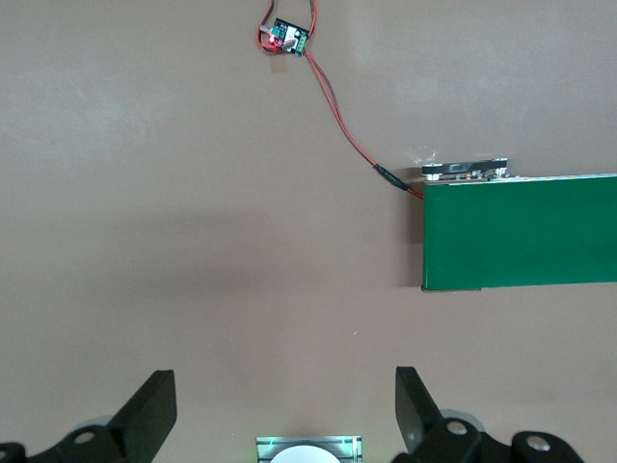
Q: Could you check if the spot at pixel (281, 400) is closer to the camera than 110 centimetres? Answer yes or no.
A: yes
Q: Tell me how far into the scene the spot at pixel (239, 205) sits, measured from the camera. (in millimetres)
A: 579 millimetres
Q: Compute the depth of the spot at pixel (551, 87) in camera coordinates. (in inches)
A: 20.4 inches
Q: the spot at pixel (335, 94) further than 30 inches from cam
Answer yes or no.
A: no
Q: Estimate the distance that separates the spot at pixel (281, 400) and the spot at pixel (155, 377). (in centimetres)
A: 57.9 centimetres
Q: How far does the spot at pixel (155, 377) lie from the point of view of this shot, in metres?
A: 0.140 metres
